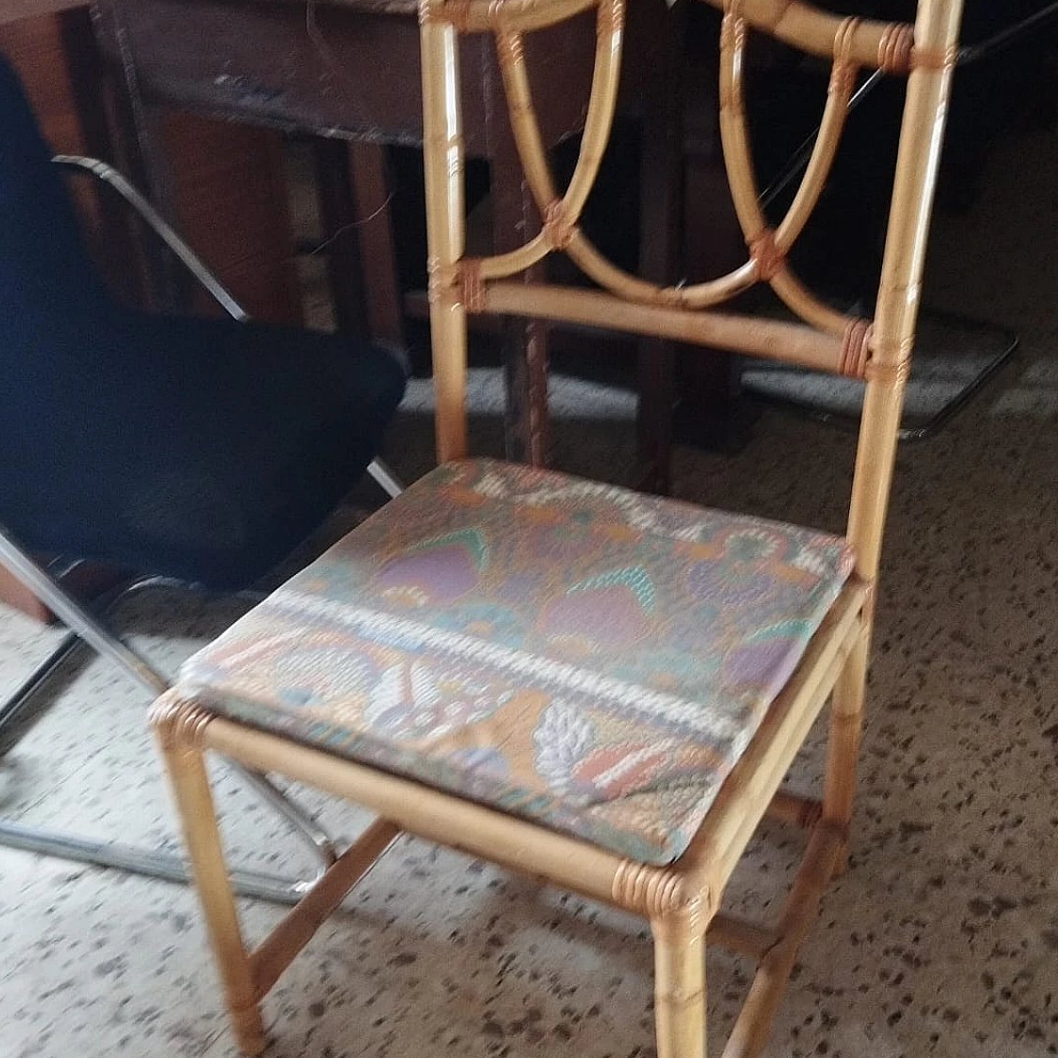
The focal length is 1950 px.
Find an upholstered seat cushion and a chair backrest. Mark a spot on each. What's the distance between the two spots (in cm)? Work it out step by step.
Upholstered seat cushion: at (536, 649), depth ≈ 139.4 cm
Chair backrest: at (762, 241), depth ≈ 147.6 cm
Gap across the image ≈ 34.9 cm
Depth gap = 147.6 - 139.4 = 8.2 cm
Total distance = √(gap across the image² + depth gap²) = √(34.9² + 8.2²) = 35.9 cm
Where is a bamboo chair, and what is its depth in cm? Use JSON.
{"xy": [412, 633], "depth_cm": 141.4}
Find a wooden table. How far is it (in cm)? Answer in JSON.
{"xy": [373, 111], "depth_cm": 176.1}
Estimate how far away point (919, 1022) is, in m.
1.600
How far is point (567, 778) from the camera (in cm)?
129.7
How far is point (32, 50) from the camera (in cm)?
195.1
